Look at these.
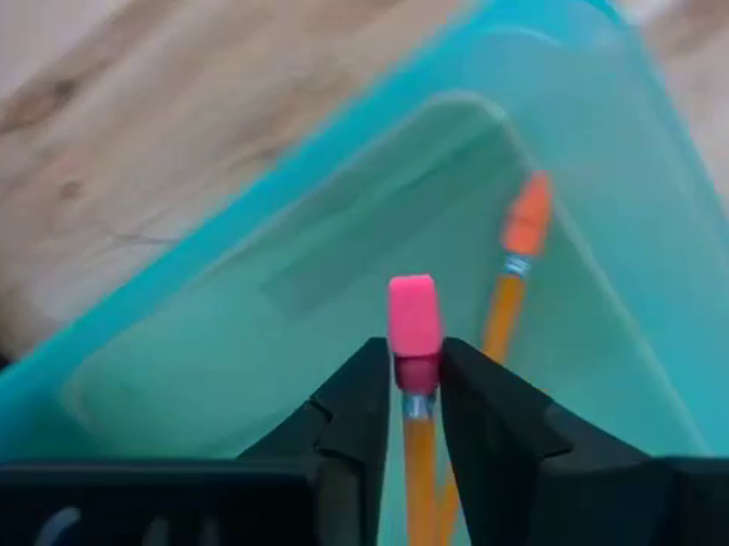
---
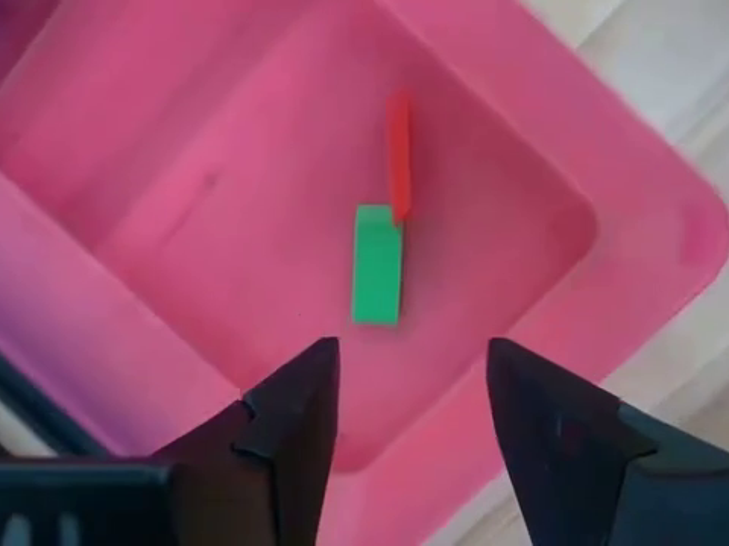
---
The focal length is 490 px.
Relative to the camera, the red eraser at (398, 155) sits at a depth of 19 cm.
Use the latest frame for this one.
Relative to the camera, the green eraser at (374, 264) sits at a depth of 21 cm.
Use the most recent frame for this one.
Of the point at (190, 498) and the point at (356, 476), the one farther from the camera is the point at (356, 476).
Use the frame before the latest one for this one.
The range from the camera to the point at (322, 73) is 15 cm.
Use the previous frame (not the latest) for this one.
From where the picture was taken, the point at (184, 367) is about 17 cm away.
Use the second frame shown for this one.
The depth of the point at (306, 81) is 21 cm.
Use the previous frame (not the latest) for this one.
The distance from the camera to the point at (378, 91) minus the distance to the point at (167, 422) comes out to -3 cm.
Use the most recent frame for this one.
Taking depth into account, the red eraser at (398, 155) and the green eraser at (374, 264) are 5 cm apart.
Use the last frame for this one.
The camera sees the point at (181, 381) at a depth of 23 cm.
